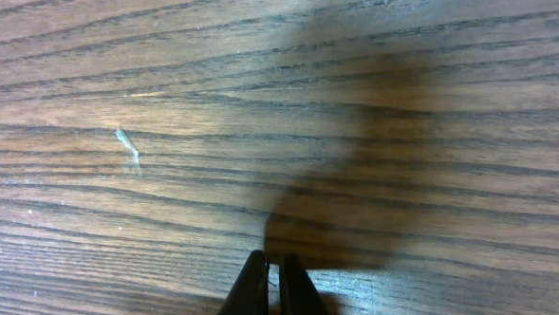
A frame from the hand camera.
1. Give the depth of the surface at (425, 190) relative to the camera. Answer in centimetres. Just the number.
8.4
2. Could you estimate how far the surface at (269, 278) is from the camera? Answer in centimetres. Just the number.
10.4
3. depth of the surface at (98, 194)
Answer in centimetres. Just the number.
11.1
4. Length of the straight line joining the surface at (66, 121) and the surface at (269, 278)? Answer in centimetres. Just the number.
8.8
5. Distance of the surface at (66, 121) from the lens? Answer in centimetres. Just the number.
10.6
6. camera to the surface at (519, 213) distance pls
Answer in centimetres. Just the number.
8.0
7. Quick one: depth of the surface at (64, 144)? Answer in centimetres. Just the number.
10.9
